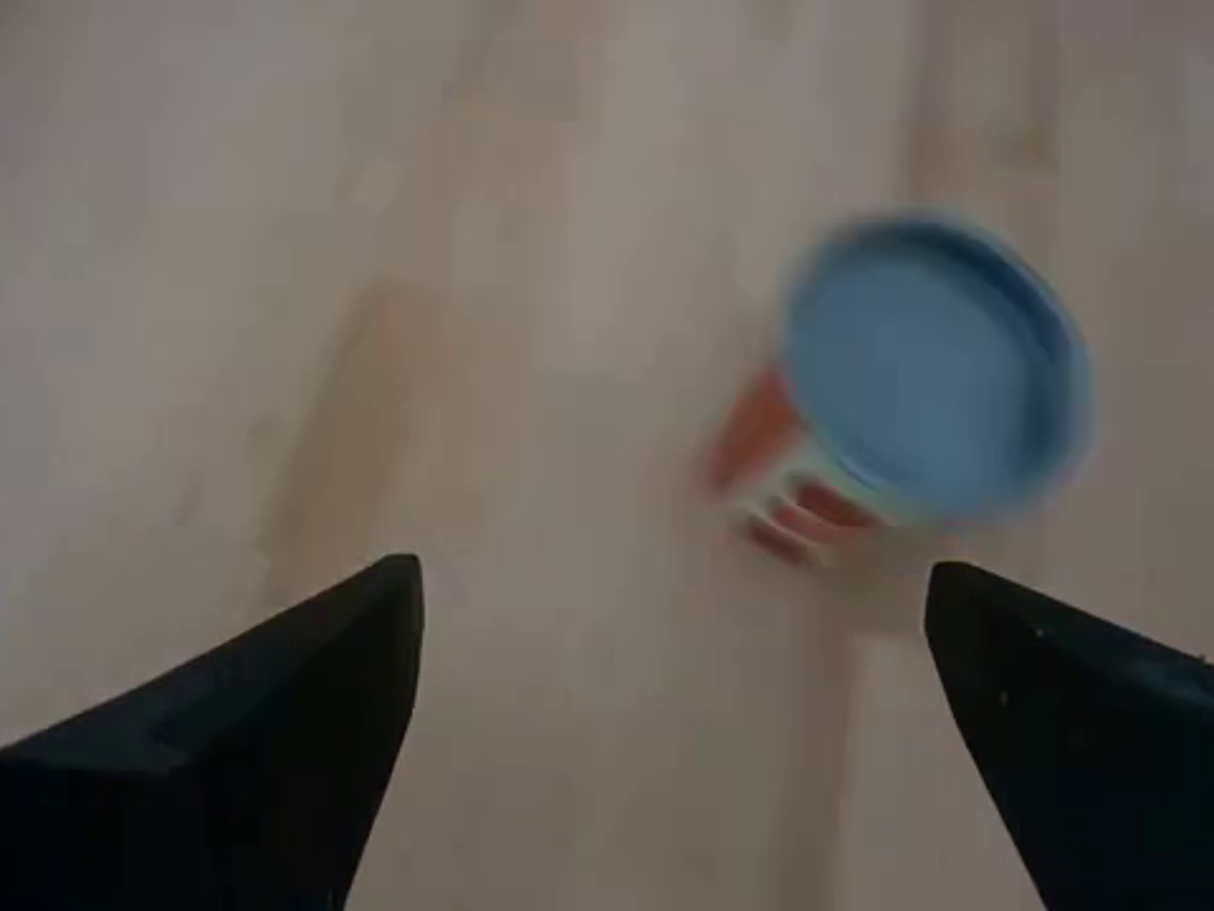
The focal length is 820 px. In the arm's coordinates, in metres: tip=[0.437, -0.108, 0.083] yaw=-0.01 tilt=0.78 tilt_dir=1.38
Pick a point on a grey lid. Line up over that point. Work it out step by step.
Grey lid: at (931, 355)
Where the gripper would land: (598, 698)
Gap right in the picture: about 0.055 m
Gap up in the picture: about 0.057 m
Picture right, in the arm's axes = (cos(yaw), sin(yaw)) = (cos(-0.01), sin(-0.01)) = (1.000, -0.010)
Picture up, in the arm's axes = (-sin(yaw), cos(yaw)) = (0.010, 1.000)
Move = gap right * picture right + gap up * picture up = 0.055 * (1.000, -0.010) + 0.057 * (0.010, 1.000) = (0.056, 0.056) m
Target = tip + move = (0.437, -0.108) + (0.056, 0.056) = (0.493, -0.052) m
Distance to move = sqrt(0.056^2 + 0.056^2) = 0.079 m
Lined up already (within 0.02 m)? 0.079 >= 0.02, so no
